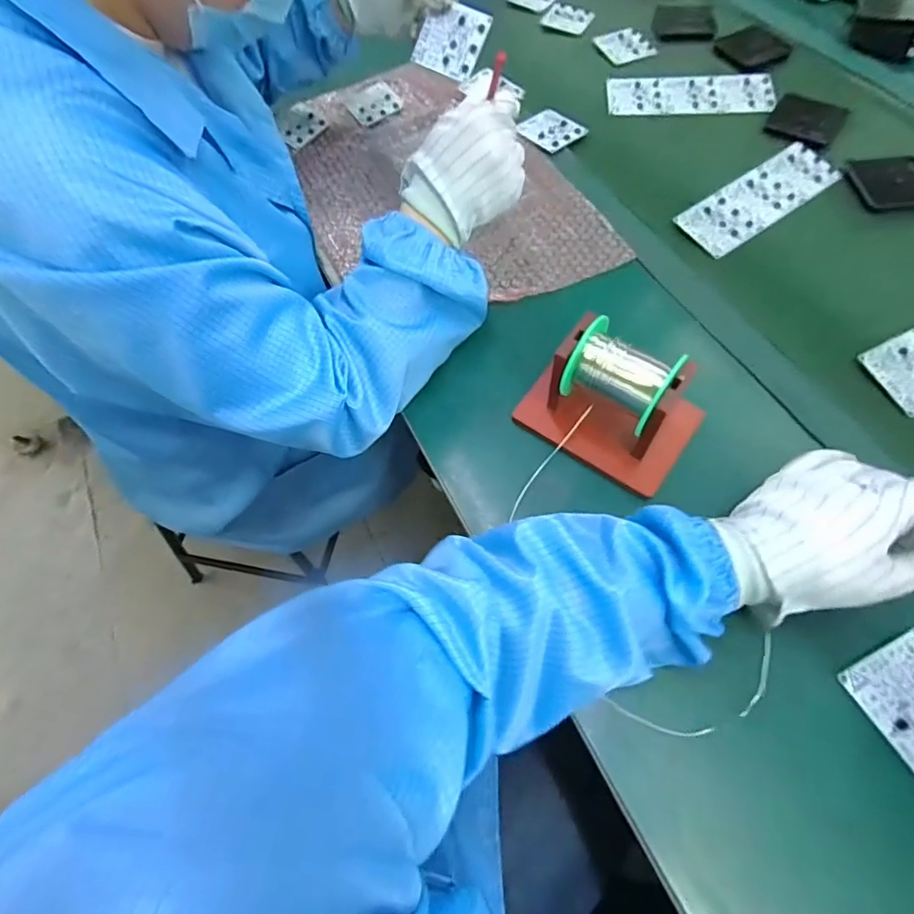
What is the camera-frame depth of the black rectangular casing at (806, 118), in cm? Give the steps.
Opposite edges: (772, 110), (840, 131)
Physical size across the line of sight: about 8.9 cm
Size in the image = sqrt((840 - 772)^2 + (131 - 110)^2) = 71 px
Focal length: about 500 px
Depth = focal length * physical size / size in the image = 500 * 8.9 / 71 = 62.7 cm
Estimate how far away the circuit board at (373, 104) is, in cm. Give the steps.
Opposite edges: (351, 116), (395, 93)
Physical size across the line of sight: about 6.9 cm
Size in the image = sqrt((395 - 351)^2 + (116 - 93)^2) = 50 px
Depth = focal length * physical size / size in the image = 500 * 6.9 / 50 = 69.0 cm
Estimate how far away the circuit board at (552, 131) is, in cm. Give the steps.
Opposite edges: (517, 126), (588, 131)
Physical size across the line of sight: about 9.1 cm
Size in the image = sqrt((588 - 517)^2 + (131 - 126)^2) = 71 px
Depth = focal length * physical size / size in the image = 500 * 9.1 / 71 = 64.1 cm
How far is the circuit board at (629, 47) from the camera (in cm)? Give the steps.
Opposite edges: (592, 40), (657, 51)
Physical size across the line of sight: about 9.6 cm
Size in the image = sqrt((657 - 592)^2 + (51 - 40)^2) = 66 px
Depth = focal length * physical size / size in the image = 500 * 9.6 / 66 = 72.7 cm
